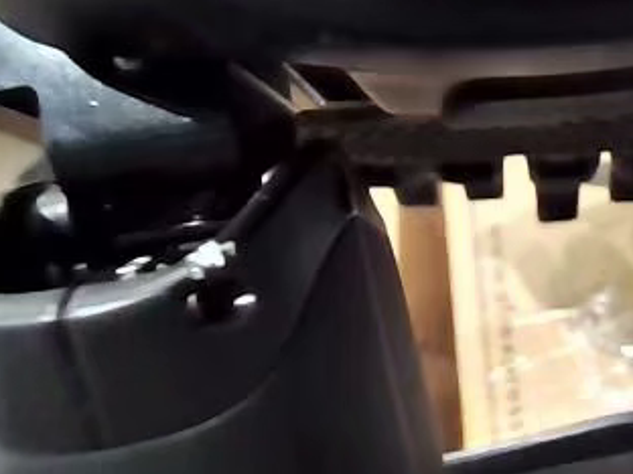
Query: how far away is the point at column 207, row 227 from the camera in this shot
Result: 67 millimetres
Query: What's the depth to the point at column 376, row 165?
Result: 79 millimetres
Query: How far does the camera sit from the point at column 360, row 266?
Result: 66 millimetres
